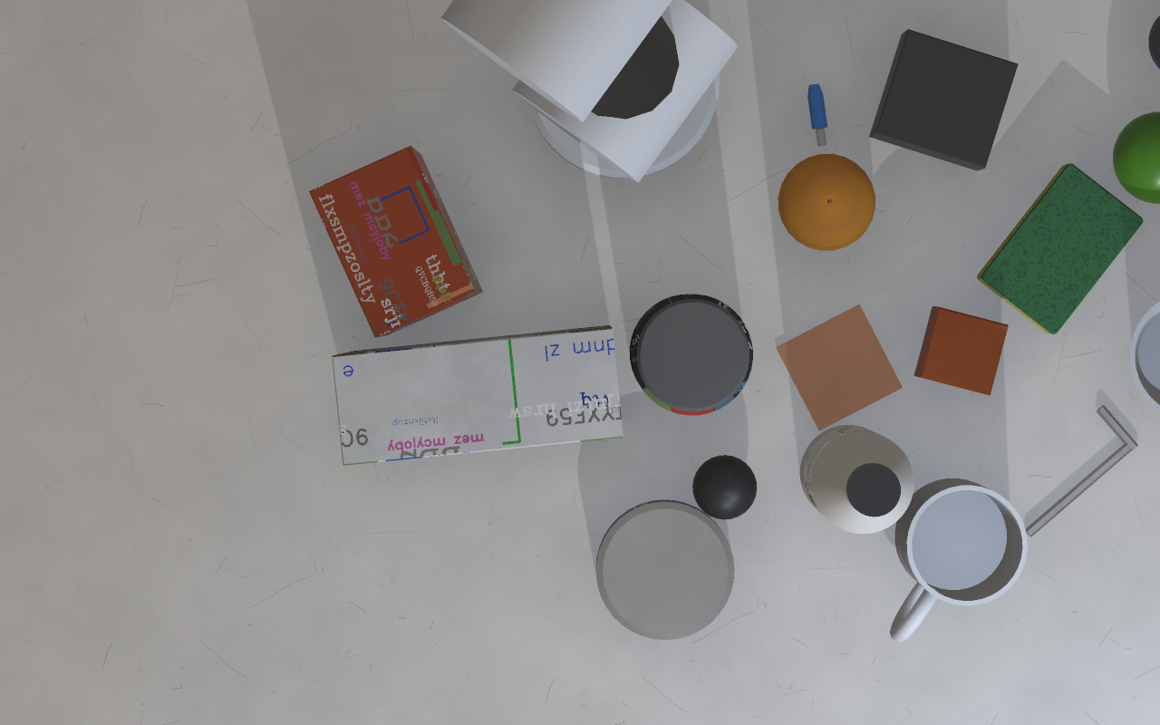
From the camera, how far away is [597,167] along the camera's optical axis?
252.7 centimetres

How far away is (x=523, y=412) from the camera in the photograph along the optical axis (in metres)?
2.35

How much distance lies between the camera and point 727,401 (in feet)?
8.04

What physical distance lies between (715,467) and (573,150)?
213 millimetres

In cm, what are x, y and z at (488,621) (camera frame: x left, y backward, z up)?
(5.7, -256.6, -16.1)

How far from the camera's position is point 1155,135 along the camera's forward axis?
8.229 feet

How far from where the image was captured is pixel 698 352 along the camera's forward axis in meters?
2.43

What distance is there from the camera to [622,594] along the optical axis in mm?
2531

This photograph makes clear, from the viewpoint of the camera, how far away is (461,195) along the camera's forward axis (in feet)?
8.41

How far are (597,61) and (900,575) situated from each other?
0.58 metres

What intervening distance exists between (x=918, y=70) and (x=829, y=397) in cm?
21.3

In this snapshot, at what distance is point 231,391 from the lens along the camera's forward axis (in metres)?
2.56

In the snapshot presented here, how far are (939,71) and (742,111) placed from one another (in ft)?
0.43

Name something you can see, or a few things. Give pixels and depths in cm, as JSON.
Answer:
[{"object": "cube", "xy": [961, 350], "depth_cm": 251.9}, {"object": "ball", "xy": [724, 487], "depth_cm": 252.5}]

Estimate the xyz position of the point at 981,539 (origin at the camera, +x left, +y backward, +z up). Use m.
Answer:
(-0.250, -2.561, -0.110)
